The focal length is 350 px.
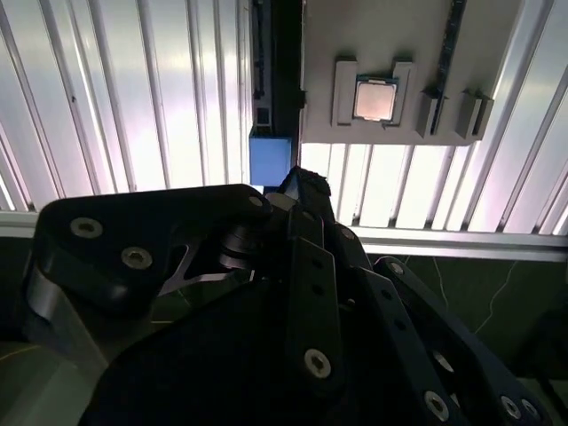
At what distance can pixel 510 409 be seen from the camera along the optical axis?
7.5cm

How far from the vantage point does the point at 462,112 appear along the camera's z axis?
304 mm

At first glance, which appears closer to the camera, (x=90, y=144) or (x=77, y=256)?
(x=77, y=256)

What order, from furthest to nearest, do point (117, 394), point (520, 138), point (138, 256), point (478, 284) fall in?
point (478, 284)
point (520, 138)
point (138, 256)
point (117, 394)

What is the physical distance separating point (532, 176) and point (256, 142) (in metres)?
0.318

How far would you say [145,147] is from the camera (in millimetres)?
349

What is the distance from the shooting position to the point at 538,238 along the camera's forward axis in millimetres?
389

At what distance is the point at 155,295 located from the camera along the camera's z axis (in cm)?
7.3

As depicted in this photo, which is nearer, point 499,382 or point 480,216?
point 499,382

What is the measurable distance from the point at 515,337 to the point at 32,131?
174.9 cm

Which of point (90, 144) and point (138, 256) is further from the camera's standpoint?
point (90, 144)

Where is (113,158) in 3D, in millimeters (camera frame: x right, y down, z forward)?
(-172, -54, 357)

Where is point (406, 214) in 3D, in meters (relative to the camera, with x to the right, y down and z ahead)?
(0.134, 0.003, 0.379)

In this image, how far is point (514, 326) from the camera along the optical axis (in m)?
1.401

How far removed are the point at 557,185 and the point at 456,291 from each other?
1.212 meters

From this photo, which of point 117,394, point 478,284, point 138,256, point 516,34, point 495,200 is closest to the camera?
point 117,394

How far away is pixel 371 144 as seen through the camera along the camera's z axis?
0.330 m

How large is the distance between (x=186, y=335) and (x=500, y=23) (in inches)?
12.98

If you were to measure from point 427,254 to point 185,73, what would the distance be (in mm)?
320

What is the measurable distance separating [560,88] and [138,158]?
397 millimetres

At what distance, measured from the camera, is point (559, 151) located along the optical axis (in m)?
0.336

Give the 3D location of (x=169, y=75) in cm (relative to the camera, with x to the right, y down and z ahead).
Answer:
(-10.1, -12.0, 31.1)

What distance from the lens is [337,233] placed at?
0.407 ft
